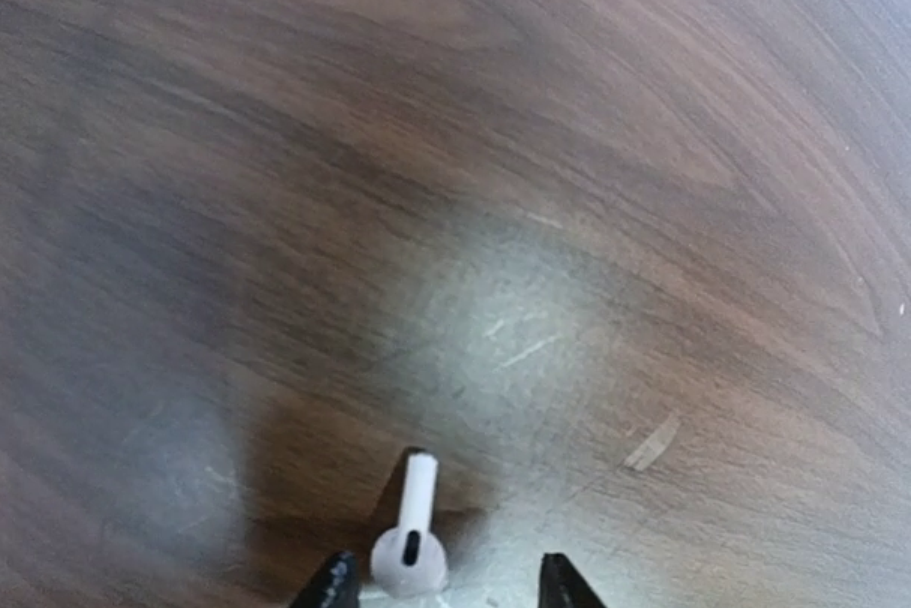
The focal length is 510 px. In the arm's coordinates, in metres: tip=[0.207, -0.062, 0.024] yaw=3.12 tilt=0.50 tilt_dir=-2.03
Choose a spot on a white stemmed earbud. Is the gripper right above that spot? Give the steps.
White stemmed earbud: at (408, 562)
Spot straight below the gripper: (437, 554)
Error right in the picture ~ -0.007 m
Error up in the picture ~ -0.001 m
Picture right, in the arm's axes = (cos(yaw), sin(yaw)) = (cos(3.12), sin(3.12)) = (-1.000, 0.022)
Picture up, in the arm's axes = (-sin(yaw), cos(yaw)) = (-0.022, -1.000)
Move = error right * picture right + error up * picture up = -0.007 * (-1.000, 0.022) + (-0.001) * (-0.022, -1.000) = (0.007, 0.001) m
Target = tip + move = (0.207, -0.062) + (0.007, 0.001) = (0.214, -0.061) m
Length of the move = sqrt(0.007**2 + 0.001**2) = 0.007 m
Lined up (within 0.02 m)? 0.007 < 0.02, so yes
